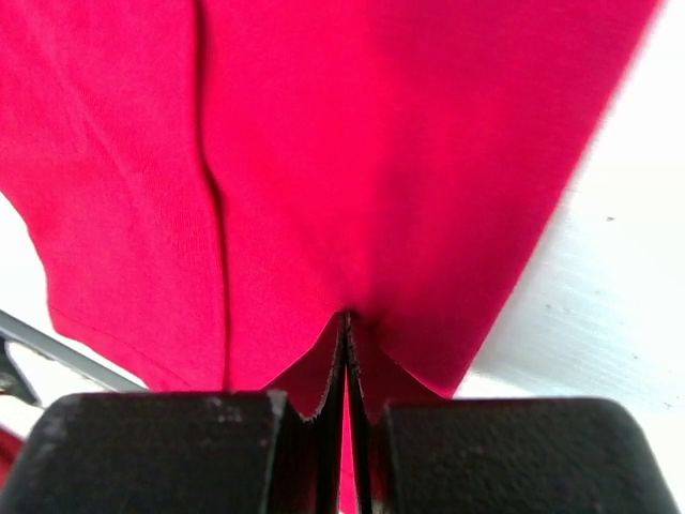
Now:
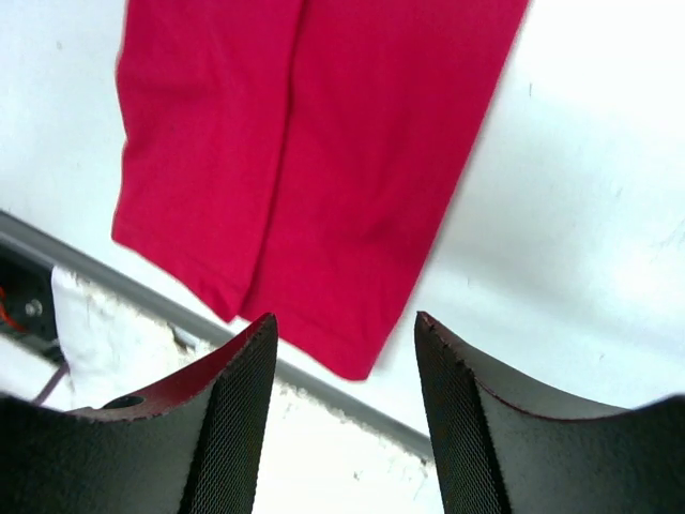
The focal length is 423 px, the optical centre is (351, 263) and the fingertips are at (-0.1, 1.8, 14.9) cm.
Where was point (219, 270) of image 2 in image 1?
[181, 375]
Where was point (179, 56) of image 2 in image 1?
[45, 127]
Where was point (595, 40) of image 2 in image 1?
out of view
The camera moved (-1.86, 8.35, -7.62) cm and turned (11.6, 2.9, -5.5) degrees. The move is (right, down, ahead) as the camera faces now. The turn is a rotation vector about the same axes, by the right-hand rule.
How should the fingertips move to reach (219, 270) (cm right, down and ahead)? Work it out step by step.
Match in image 1: (181, 375)
Lens distortion: small
With the camera's turn undone = (181, 375) rotated by (-11.6, -2.9, 5.5) degrees = (126, 457)
Parallax in y = 457 - 270 = 187 px
Pixels from centre = 457 - 263 = 194 px
Depth = (focal length * move down - pixels from centre * move ahead) / parallax = (423 * 8.35 - 194 * (-7.62)) / 187 = (3532.05 - (-1478.28)) / 187 = 5010.33 / 187 = 26.8 cm
Right of the camera = (x - centre x) * depth / focal length = (219 - 351) * 26.8 / 423 = -8.4 cm
Down from the camera = (y - centre y) * depth / focal length = (270 - 263) * 26.8 / 423 = 0.4 cm
From the fingertips = (right, down, depth) - fingertips = (-8.4, 0.4, 26.8) - (-0.1, 1.8, 14.9) = (-8.3, -1.4, 11.9) cm
If I closed now, would that point be between the fingertips? no
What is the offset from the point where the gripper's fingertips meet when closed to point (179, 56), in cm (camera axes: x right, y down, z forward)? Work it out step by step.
Match in image 1: (45, 127)
Lens distortion: small
With the camera's turn undone = (45, 127) rotated by (-11.6, -2.9, 5.5) degrees = (38, 185)
Parallax in x = 38 - 179 = -141 px
Pixels from centre = 38 - 351 = -313 px
Depth = (focal length * move right - pixels from centre * move ahead) / parallax = (423 * (-1.86) - (-313) * (-7.62)) / (-141) = (-786.78 - 2385.06) / (-141) = -3171.84 / (-141) = 22.5 cm
Right of the camera: about -9.3 cm
Down from the camera: about -11.2 cm
From the fingertips = (right, down, depth) - fingertips = (-9.3, -11.2, 22.5) - (-0.1, 1.8, 14.9) = (-9.2, -13.0, 7.6) cm
If I closed now, would that point be between the fingertips? no
